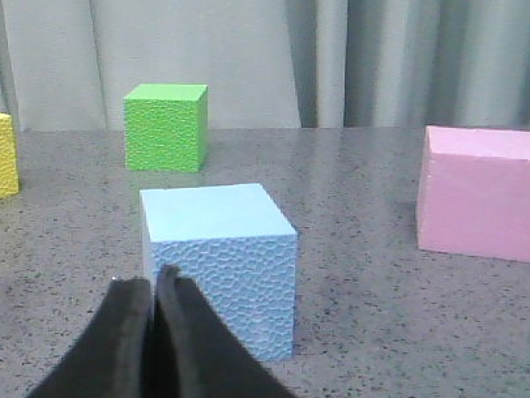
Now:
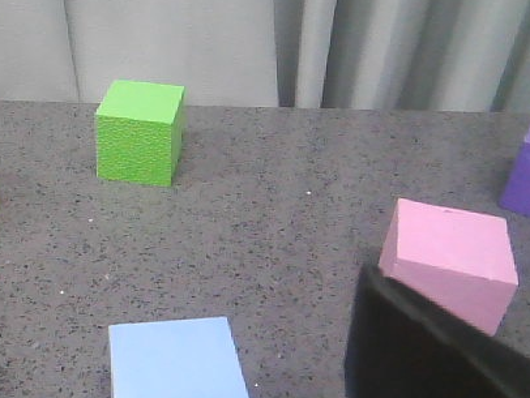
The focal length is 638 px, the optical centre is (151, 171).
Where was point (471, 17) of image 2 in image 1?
[478, 32]
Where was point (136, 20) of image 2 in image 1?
[160, 47]
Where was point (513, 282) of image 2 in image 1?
out of view
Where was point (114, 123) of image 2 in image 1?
[141, 106]
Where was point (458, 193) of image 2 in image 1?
hidden
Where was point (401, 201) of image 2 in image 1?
[429, 128]
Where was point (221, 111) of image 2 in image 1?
[245, 130]
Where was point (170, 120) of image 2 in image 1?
[195, 98]
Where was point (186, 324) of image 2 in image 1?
[218, 188]
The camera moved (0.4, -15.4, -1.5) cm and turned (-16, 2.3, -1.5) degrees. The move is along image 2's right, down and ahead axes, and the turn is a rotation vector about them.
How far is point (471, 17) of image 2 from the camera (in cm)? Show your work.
Match in image 1: (478, 32)
Lens distortion: small
Without the rotation = (478, 32) rotated by (16, -2.3, 1.5) degrees = (485, -157)
Disparity in y = -157 − 17 = -174 px
Pixels from centre = -157 − 171 = -328 px
Depth = (focal length × move down − pixels from centre × move ahead) / disparity = (638 × (-15.4) − (-328) × (-1.5)) / (-174) = (-9825.2 − 492) / (-174) = -10317.2 / (-174) = 59.3 cm
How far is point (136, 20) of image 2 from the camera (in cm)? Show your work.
Match in image 1: (160, 47)
Lens distortion: small
Without the rotation = (160, 47) rotated by (16, -2.3, 1.5) degrees = (140, -154)
Disparity in y = -154 − 20 = -174 px
Pixels from centre = -154 − 171 = -325 px
Depth = (focal length × move down − pixels from centre × move ahead) / disparity = (638 × (-15.4) − (-325) × (-1.5)) / (-174) = (-9825.2 − 487.5) / (-174) = -10312.7 / (-174) = 59.3 cm
